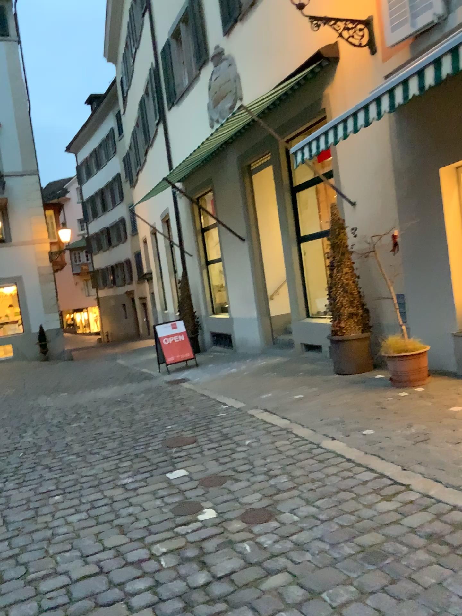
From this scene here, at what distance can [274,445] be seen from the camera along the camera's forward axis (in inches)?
166

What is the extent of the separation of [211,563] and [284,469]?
4.16ft

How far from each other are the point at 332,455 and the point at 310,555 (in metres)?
1.42

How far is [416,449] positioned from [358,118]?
8.85 feet

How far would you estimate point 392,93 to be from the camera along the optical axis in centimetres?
385

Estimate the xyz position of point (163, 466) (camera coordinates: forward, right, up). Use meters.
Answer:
(3.99, -0.52, -1.29)

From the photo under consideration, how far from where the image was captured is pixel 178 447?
4461 mm

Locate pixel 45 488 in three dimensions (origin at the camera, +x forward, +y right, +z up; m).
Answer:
(3.76, -1.36, -1.38)

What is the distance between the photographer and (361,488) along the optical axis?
3.14m

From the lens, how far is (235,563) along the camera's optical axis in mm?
2469

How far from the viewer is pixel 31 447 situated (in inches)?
192

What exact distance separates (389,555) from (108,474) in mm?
2321

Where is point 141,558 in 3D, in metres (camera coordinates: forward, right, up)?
(2.61, -0.45, -1.31)

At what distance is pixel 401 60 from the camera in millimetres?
3828

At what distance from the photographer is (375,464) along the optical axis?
11.4 ft

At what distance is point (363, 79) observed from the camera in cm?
436
